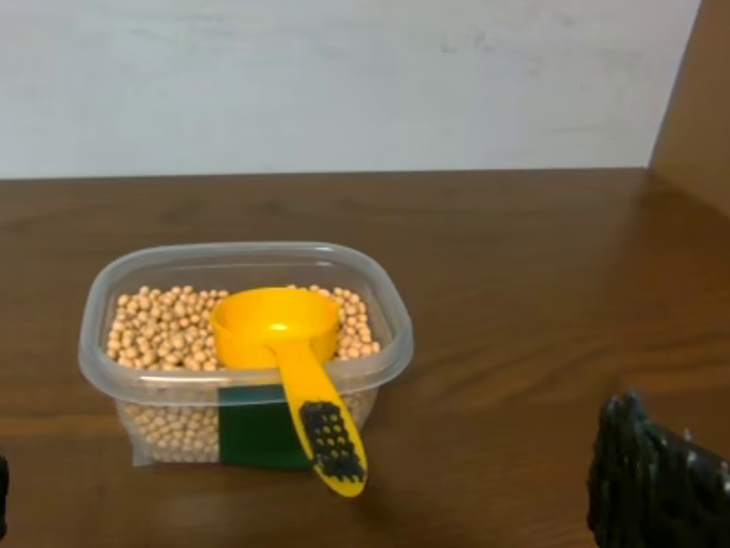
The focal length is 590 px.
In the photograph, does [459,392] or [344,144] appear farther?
[344,144]

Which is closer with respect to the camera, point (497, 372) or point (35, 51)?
point (497, 372)

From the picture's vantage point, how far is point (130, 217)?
50.9 centimetres

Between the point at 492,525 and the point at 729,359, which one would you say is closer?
the point at 492,525

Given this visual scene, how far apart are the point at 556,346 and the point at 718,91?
0.42m

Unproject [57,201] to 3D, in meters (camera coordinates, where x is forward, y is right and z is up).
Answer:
(0.522, -0.290, 0.069)

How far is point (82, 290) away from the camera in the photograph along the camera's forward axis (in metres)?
0.41

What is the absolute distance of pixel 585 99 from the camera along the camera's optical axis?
0.69 metres

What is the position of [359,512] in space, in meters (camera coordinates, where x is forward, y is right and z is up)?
(0.288, -0.004, -0.114)

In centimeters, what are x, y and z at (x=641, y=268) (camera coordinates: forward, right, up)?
(52.4, 22.7, 0.5)

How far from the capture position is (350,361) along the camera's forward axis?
0.888 ft

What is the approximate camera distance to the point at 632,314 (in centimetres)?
46.1

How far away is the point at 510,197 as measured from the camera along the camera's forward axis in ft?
2.05

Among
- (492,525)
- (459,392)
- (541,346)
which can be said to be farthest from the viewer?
(541,346)

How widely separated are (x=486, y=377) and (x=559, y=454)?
0.06 metres

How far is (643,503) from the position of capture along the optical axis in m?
0.08

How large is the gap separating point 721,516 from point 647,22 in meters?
0.70

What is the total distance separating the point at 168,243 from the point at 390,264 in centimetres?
18.5

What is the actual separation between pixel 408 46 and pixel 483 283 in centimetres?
26.7

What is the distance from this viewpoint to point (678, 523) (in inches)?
3.01

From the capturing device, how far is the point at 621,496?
89 millimetres

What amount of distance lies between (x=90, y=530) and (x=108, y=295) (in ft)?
0.37

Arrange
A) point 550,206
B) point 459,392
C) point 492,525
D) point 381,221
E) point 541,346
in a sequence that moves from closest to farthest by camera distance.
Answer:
point 492,525 < point 459,392 < point 541,346 < point 381,221 < point 550,206
